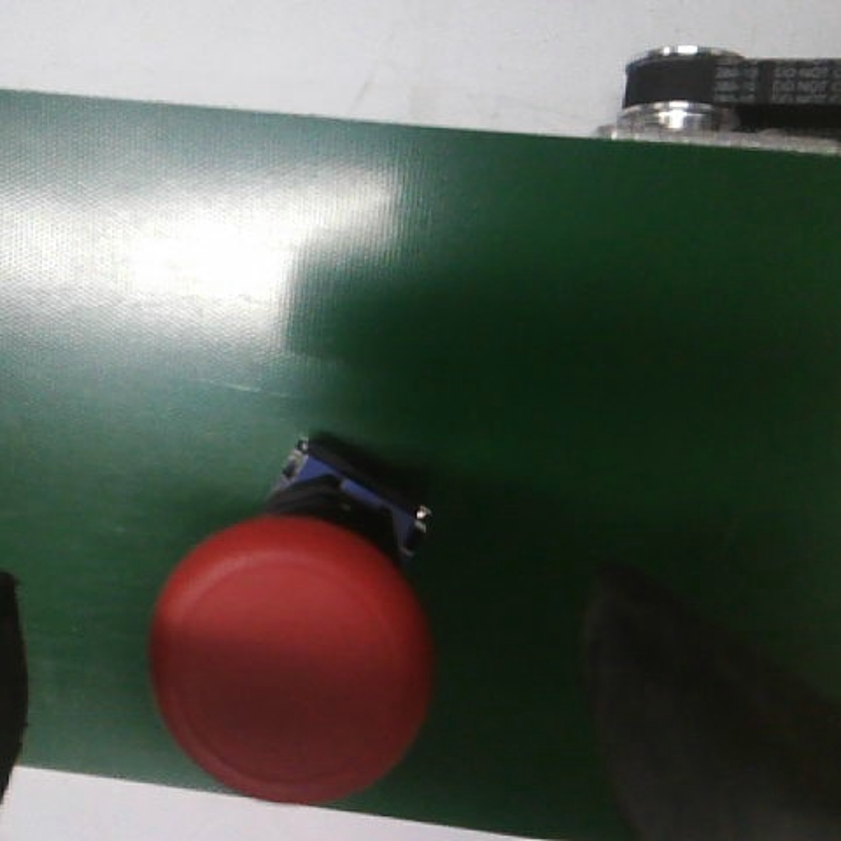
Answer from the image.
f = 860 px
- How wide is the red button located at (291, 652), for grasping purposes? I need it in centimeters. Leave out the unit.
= 3.7
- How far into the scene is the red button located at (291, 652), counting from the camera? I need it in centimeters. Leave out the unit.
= 10.9
